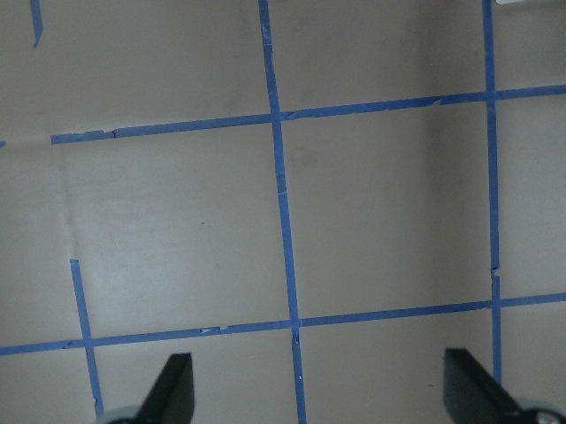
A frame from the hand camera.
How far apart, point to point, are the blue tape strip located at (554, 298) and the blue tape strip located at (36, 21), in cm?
Roughly 66.2cm

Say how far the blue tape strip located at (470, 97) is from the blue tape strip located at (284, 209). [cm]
Roughly 23.9cm

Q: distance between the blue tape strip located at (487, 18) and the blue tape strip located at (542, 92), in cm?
Roughly 10.2cm

